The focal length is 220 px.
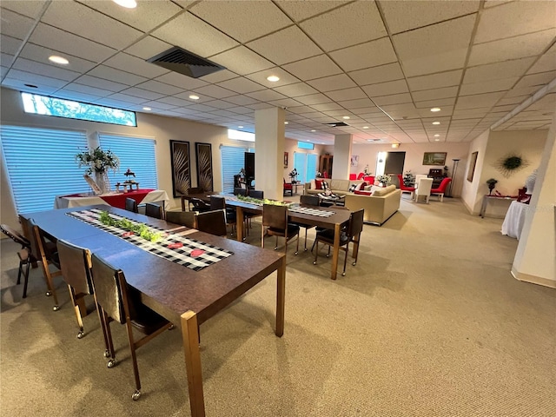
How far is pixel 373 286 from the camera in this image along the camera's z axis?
2.60 metres

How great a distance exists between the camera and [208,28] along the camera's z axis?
1864 mm

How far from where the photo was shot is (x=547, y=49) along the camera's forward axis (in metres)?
1.99

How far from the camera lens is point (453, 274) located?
2.90 meters

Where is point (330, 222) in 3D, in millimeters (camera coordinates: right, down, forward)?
(629, 172, 2637)

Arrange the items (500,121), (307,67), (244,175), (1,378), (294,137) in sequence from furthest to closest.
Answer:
(294,137) → (244,175) → (500,121) → (307,67) → (1,378)

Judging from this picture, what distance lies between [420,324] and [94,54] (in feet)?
13.8

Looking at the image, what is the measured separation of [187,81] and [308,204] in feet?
8.41

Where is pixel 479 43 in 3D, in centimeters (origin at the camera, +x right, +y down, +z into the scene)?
(176, -144, 192)

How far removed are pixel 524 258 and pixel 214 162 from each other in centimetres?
710

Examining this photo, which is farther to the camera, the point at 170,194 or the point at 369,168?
the point at 369,168

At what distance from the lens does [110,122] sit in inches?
193

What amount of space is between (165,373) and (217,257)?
0.83m

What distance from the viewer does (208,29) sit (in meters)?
1.89

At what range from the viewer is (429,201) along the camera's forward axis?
29.0 feet

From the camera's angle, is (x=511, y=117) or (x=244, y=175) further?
(x=244, y=175)

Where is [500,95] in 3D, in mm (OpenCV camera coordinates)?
(3312, -1672, 3275)

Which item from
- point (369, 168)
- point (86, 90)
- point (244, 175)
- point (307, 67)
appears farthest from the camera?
point (369, 168)

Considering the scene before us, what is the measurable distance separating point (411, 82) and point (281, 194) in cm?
311

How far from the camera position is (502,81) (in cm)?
272

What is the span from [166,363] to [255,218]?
404 centimetres

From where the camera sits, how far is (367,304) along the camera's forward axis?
227 centimetres

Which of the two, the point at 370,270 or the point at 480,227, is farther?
the point at 480,227
